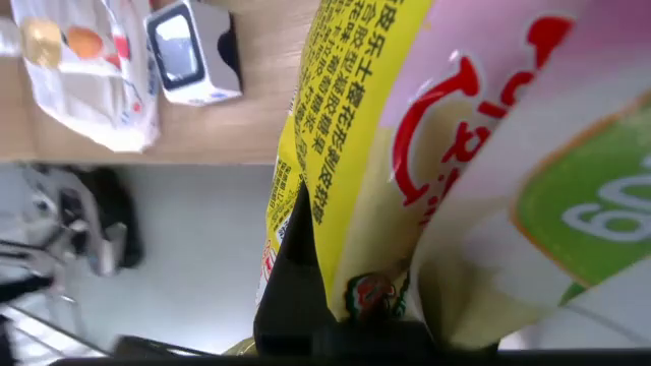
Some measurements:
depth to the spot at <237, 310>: 5.4 ft.
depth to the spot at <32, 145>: 2.7 ft.
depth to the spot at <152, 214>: 6.3 ft.
